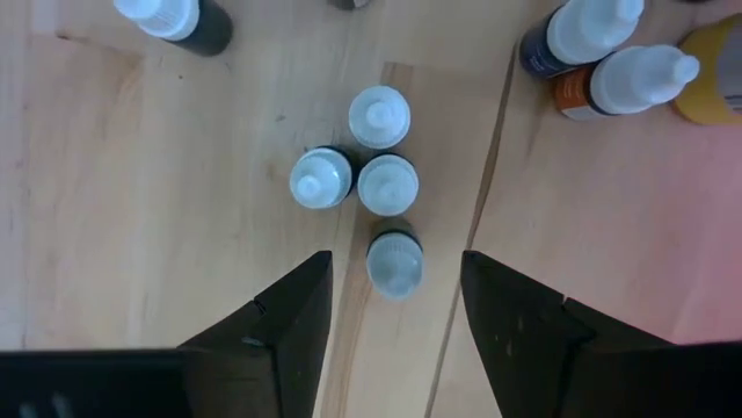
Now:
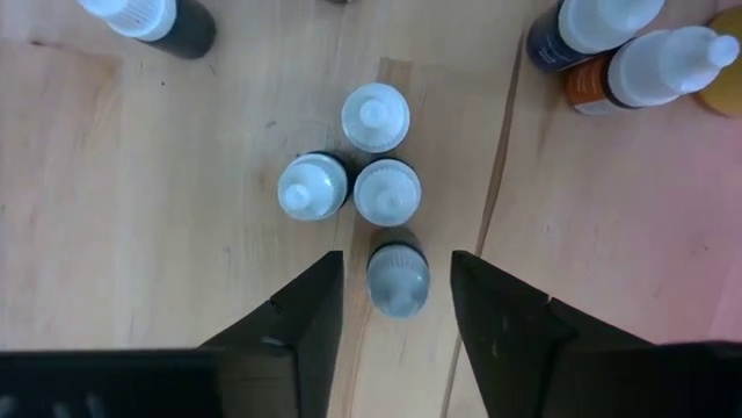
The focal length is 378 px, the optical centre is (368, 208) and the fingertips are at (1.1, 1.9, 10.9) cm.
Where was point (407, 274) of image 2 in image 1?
[404, 258]
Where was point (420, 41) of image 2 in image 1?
[421, 46]
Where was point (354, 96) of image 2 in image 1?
[360, 98]
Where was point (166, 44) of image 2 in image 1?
[188, 44]
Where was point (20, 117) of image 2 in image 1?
[45, 107]
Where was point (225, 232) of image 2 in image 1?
[236, 218]
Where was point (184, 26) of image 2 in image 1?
[206, 27]
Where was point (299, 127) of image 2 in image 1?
[307, 122]
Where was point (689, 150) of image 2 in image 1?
[665, 154]
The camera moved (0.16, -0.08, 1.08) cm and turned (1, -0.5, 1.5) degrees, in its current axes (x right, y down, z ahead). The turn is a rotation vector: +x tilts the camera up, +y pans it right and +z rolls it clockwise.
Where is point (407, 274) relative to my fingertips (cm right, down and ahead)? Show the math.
Match in image 1: (404, 258)
Lens distortion: small
Corrected for the turn = (404, 258) rotated by (-1, 0.5, -1.5) degrees = (409, 264)
Parallax in y = 264 - 274 = -10 px
Pixels from centre = 264 - 208 = 56 px
Depth = (focal length × move down - pixels from centre × move ahead) / parallax = (378 × (-0.08) - 56 × 1.08) / (-10) = (-30.24 - 60.48) / (-10) = -90.72 / (-10) = 9.1 cm
Right of the camera = (x - centre x) × depth / focal length = (407 - 368) × 9.1 / 378 = 0.9 cm
Down from the camera = (y - centre y) × depth / focal length = (274 - 208) × 9.1 / 378 = 1.6 cm
From the fingertips = (right, down, depth) - fingertips = (0.9, 1.6, 9.1) - (1.1, 1.9, 10.9) = (-0.2, -0.3, -1.8) cm
If I closed now, would that point be between the fingertips? yes
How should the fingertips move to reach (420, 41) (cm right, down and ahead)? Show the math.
Match in image 1: (421, 46)
Lens distortion: small
Corrected for the turn = (421, 46) rotated by (-1, 0.5, -1.5) degrees = (420, 52)
Parallax in y = 52 - 41 = 11 px
Pixels from centre = 52 - 208 = -156 px
Depth = (focal length × move down - pixels from centre × move ahead) / parallax = (378 × (-0.08) - (-156) × 1.08) / 11 = (-30.24 - (-168.48)) / 11 = 138.24 / 11 = 12.6 cm
Right of the camera = (x - centre x) × depth / focal length = (420 - 368) × 12.6 / 378 = 1.7 cm
Down from the camera = (y - centre y) × depth / focal length = (41 - 208) × 12.6 / 378 = -5.6 cm
From the fingertips = (right, down, depth) - fingertips = (1.7, -5.6, 12.6) - (1.1, 1.9, 10.9) = (0.6, -7.5, 1.7) cm
If I closed now, would that point be between the fingertips? no
